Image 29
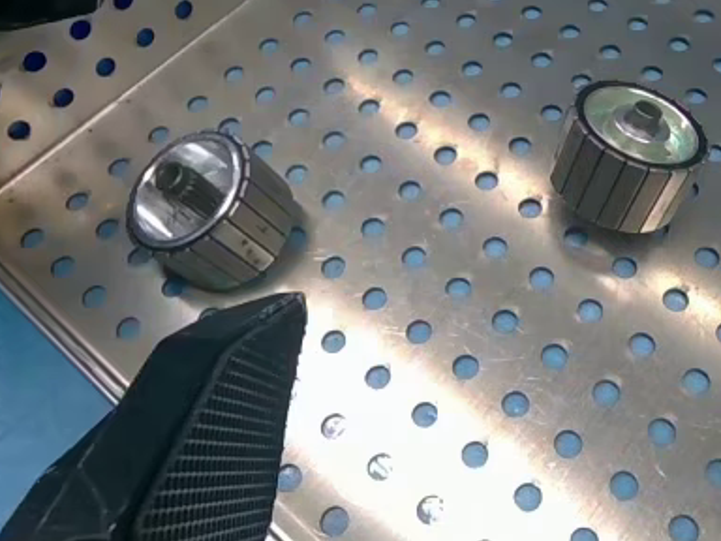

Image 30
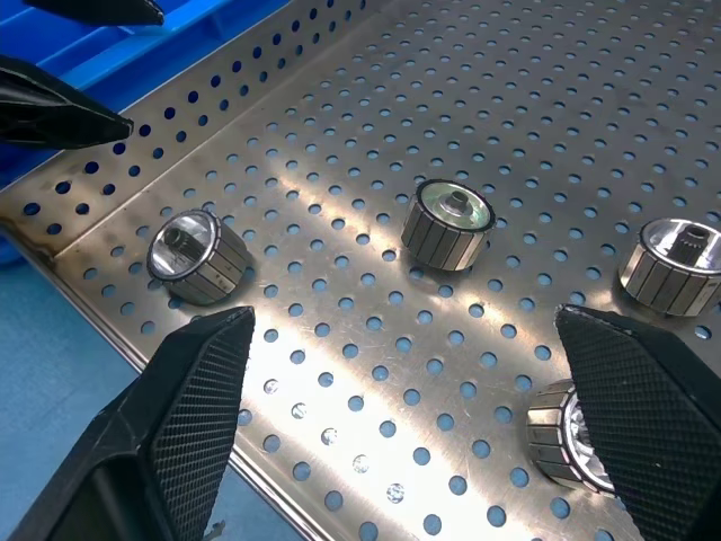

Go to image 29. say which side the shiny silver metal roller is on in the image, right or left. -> left
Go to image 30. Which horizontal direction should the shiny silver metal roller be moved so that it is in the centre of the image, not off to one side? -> right
